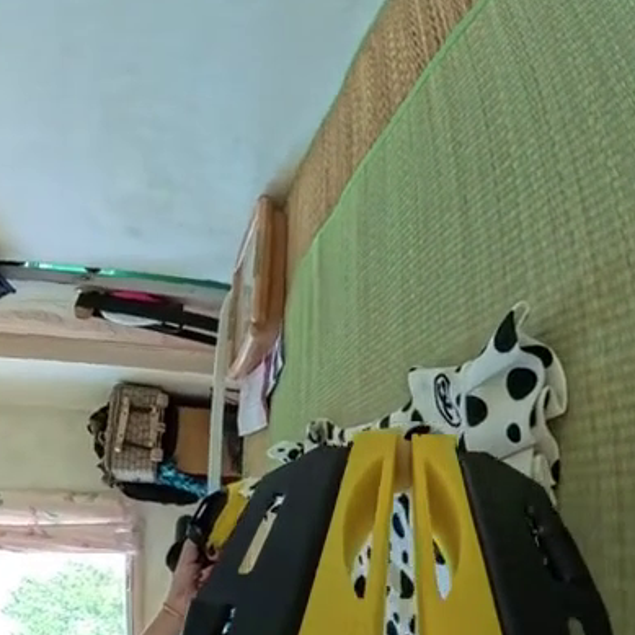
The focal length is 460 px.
Find the depth of the point at (168, 198). Round it.
48 inches.
Pick the farther one: the point at (35, 531) or the point at (563, 74).
The point at (35, 531).
Which one's nearer, the point at (235, 284) or the point at (466, 227)?
The point at (466, 227).
Which lies at a shorter distance from the camera: the point at (374, 346) or the point at (472, 54)?
The point at (472, 54).
The point at (374, 346) to the point at (168, 198), how far? Round it.
36 inches.
Not the pixel distance, the real one: how far is the point at (235, 284) from the point at (563, 74)? Round it.
47 inches.
